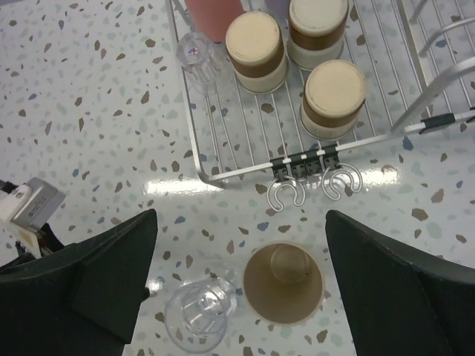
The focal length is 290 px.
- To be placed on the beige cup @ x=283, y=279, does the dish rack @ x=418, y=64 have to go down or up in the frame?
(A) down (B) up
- A
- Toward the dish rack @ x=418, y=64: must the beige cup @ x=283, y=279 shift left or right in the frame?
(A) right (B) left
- A
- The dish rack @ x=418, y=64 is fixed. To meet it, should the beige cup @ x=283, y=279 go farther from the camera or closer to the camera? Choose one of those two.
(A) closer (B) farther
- A
